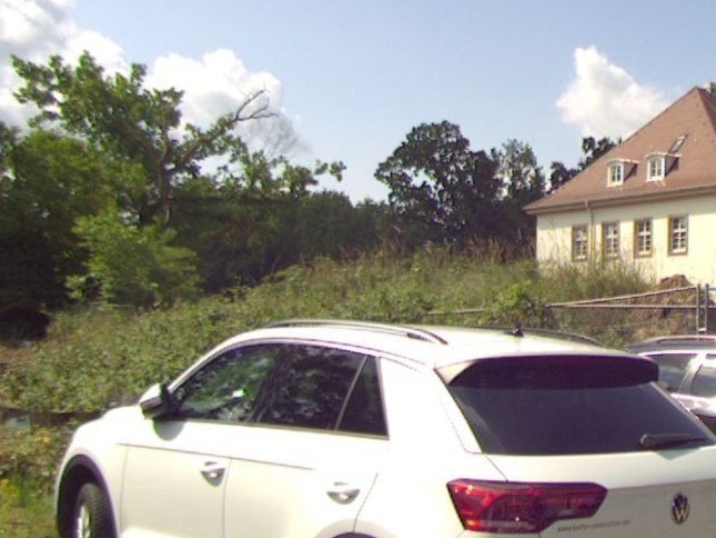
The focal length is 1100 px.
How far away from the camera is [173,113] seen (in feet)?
240

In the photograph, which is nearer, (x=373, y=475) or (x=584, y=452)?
(x=584, y=452)

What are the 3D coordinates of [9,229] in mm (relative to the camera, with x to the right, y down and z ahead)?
(-15931, -1647, 54056)

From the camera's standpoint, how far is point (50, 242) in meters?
52.0

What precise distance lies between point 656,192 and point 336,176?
19395 mm

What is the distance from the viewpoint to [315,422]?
14.9 ft

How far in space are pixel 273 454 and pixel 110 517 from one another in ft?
5.35

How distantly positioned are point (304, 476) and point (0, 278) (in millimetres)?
49897

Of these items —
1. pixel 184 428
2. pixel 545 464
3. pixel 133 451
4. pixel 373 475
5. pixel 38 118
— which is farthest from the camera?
pixel 38 118

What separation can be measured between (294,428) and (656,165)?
61.1m

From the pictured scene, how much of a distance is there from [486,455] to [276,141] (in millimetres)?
60723

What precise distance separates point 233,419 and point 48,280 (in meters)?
50.1

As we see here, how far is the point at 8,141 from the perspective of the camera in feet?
181

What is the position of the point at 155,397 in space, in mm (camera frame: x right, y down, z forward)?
(-940, 594, 5369)

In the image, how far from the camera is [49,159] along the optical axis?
2104 inches

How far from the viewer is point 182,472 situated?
522cm

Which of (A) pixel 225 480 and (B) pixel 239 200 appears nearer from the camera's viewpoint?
(A) pixel 225 480

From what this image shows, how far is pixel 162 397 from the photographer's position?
539 cm

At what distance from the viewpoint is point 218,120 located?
73243mm

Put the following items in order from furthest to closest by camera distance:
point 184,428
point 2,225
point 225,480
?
point 2,225
point 184,428
point 225,480

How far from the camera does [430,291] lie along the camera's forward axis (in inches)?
812

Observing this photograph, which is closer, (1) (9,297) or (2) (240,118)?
(1) (9,297)

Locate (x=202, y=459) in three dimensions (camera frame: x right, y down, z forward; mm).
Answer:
(-688, 838, 5090)
